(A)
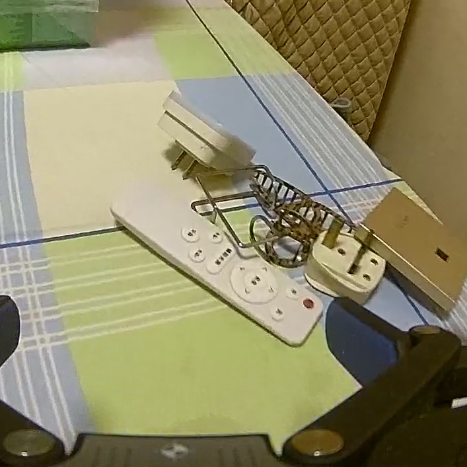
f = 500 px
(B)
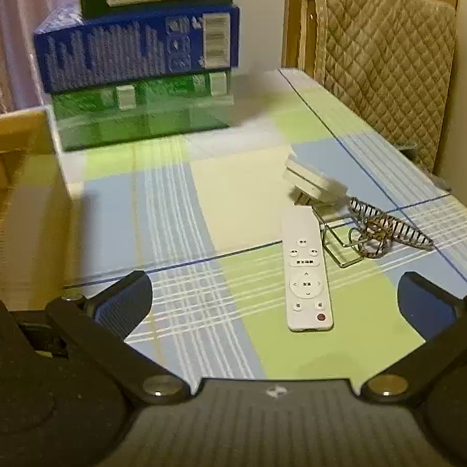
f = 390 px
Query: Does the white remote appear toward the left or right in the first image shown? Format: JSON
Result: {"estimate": "left"}
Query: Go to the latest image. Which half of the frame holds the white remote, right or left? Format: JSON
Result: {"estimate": "right"}
